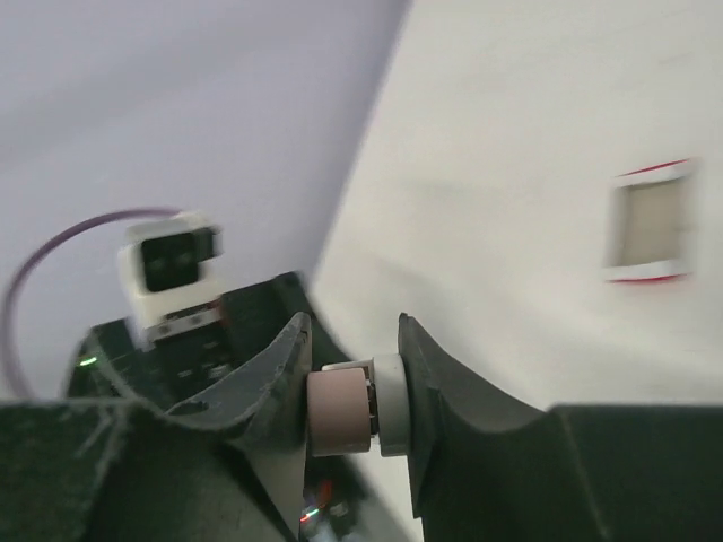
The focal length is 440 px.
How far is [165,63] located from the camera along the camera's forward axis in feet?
2.118

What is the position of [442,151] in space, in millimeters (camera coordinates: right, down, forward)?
(91, -141, 505)

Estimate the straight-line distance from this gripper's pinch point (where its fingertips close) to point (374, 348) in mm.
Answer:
372

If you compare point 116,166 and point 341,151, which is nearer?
point 116,166

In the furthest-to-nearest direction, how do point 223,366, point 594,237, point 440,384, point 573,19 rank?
point 573,19 > point 594,237 > point 223,366 > point 440,384

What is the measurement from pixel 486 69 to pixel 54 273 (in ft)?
2.162

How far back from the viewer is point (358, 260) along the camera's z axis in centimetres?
61.6

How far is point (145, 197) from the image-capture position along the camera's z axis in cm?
67.6

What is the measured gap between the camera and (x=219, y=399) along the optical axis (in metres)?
0.079

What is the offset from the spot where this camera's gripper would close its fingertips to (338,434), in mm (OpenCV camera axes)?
(-5, 25, -33)

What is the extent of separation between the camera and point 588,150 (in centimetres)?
32.9

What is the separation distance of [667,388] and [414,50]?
0.577 meters

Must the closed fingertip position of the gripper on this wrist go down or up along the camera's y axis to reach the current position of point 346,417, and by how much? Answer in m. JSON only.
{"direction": "down", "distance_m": 0.020}

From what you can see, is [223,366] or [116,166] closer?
[223,366]

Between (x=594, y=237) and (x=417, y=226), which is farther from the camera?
(x=417, y=226)

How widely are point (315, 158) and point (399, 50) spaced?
0.222 metres

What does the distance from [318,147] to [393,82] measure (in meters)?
0.171

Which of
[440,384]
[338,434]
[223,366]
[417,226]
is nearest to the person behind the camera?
[440,384]

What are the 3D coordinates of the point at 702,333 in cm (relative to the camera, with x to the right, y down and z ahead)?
(18.1, 3.2, 23.2)

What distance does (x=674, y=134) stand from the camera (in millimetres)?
274

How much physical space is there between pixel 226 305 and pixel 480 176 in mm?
276

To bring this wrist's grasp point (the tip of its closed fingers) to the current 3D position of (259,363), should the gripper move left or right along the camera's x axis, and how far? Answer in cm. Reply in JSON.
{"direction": "left", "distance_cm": 2.2}

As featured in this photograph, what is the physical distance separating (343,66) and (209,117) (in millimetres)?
246

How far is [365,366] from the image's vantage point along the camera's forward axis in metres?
0.126

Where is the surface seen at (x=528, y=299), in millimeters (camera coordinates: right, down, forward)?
(128, 20, 339)

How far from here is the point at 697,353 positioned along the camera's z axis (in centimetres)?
23.1

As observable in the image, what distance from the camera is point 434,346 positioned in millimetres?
115
